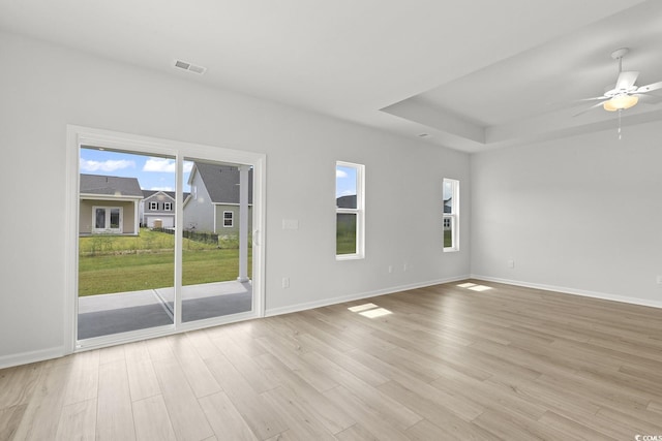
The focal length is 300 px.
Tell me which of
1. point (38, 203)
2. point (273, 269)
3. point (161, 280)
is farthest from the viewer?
point (273, 269)

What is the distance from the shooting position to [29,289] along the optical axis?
2.60 m

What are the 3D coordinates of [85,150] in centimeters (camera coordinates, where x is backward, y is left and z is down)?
(-293, 241, -69)

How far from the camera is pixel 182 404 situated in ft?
6.53

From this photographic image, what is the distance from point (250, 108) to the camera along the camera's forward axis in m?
3.79

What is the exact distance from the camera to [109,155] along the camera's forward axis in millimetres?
3049

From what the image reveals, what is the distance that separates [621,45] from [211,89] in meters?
4.38

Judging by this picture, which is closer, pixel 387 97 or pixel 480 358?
pixel 480 358

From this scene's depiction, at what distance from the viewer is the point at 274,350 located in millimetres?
2842

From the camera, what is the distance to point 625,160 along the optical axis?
480cm

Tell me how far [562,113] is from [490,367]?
177 inches

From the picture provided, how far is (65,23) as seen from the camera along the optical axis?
2451mm

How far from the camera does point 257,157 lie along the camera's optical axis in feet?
12.6

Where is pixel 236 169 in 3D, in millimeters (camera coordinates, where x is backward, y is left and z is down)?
(-3850, 1221, -654)

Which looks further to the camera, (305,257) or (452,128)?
(452,128)

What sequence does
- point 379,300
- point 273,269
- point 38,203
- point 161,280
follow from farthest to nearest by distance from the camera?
point 379,300
point 273,269
point 161,280
point 38,203

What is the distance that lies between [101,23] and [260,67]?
4.35 ft

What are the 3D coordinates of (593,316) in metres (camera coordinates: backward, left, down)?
(-3.98, -3.50, 1.28)

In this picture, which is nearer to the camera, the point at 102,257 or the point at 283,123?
the point at 102,257

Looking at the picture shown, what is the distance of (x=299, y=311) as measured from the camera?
4117 millimetres

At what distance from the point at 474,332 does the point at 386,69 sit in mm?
3051

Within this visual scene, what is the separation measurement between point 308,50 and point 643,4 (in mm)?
2784

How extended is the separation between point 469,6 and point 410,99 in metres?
2.37
